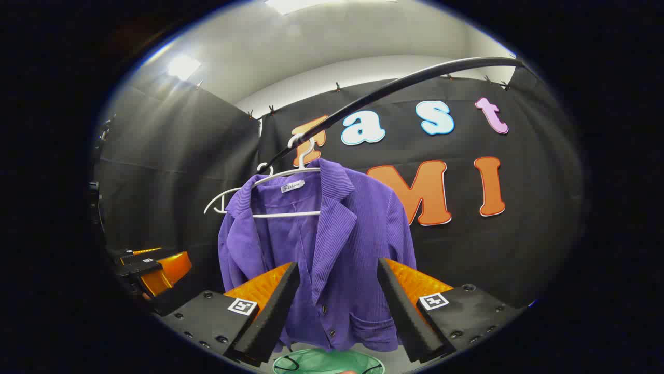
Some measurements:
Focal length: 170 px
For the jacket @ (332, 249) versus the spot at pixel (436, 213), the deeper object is the spot at pixel (436, 213).
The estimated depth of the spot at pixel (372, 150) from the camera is 78.3 centimetres.
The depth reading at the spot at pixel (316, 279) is 27.0 centimetres.
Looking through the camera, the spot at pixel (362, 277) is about 29.7 centimetres away.
